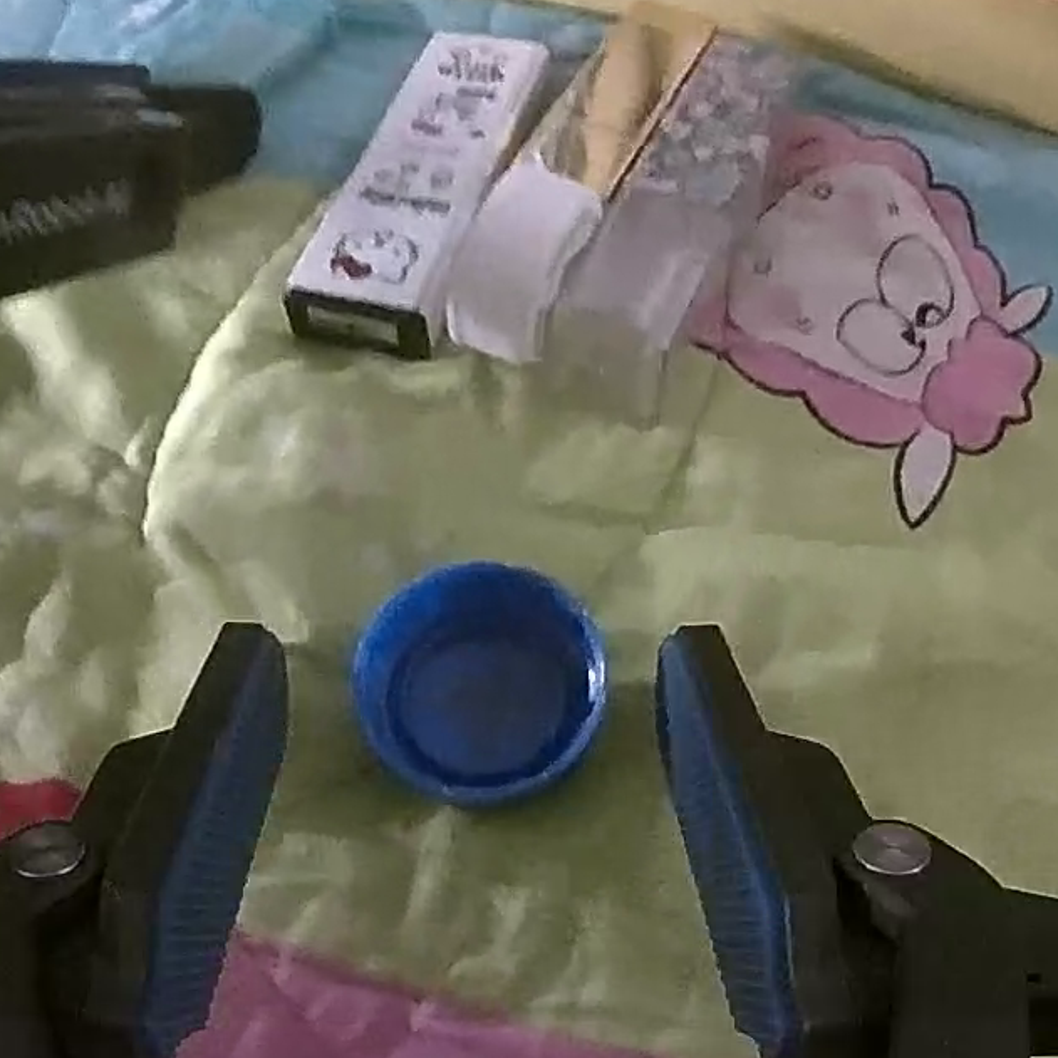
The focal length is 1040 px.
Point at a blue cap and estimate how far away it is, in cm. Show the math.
Location: (478, 703)
Endpoints: (349, 685), (606, 685)
Size in the image = 606 - 349 = 257 px
Real size ~ 3.2 cm
Distance = focal length * real size / size in the image = 1040 * 3.2 / 257 = 12.9 cm
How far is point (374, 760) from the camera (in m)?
0.13
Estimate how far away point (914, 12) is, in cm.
19.1
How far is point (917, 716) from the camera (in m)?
0.12
